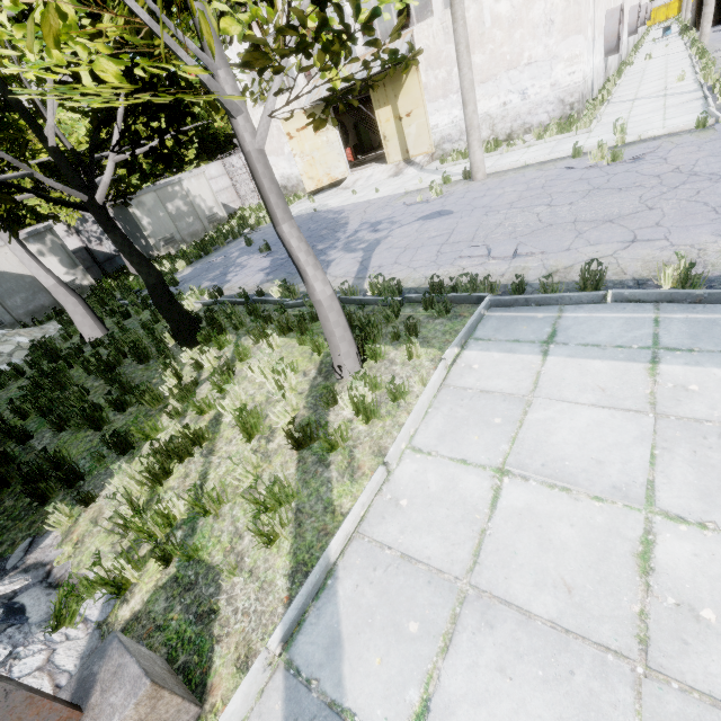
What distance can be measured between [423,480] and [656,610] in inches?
68.5

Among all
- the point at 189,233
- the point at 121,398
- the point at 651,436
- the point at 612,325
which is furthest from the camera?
the point at 189,233

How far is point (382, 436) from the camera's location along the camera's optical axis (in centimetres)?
400

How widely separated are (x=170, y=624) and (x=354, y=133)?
1411 inches

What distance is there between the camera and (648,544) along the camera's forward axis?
2422mm

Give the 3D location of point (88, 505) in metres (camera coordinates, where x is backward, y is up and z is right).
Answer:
(-4.61, -1.85, -3.48)

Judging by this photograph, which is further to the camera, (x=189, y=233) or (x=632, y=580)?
(x=189, y=233)

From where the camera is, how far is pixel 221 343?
24.0ft

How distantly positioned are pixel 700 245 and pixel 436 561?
573 cm

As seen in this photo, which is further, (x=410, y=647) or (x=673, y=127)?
(x=673, y=127)

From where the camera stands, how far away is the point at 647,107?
43.3ft

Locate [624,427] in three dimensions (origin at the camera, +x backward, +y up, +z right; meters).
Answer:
(-3.14, -0.58, 2.30)

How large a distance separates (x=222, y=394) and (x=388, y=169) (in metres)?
18.0

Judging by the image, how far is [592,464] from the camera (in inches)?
116

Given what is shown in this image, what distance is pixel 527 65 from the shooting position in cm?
1470

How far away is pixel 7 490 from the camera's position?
5.57 m

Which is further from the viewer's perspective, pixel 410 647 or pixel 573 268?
pixel 573 268

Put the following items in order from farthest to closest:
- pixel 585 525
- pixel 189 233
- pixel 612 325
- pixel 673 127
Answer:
pixel 189 233 > pixel 673 127 > pixel 612 325 > pixel 585 525

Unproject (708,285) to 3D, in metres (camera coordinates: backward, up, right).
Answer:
(-4.32, 0.90, 4.17)

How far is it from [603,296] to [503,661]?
167 inches

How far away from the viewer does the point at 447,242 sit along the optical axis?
8.31 metres

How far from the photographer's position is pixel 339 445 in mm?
4055

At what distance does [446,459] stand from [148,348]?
25.6 feet
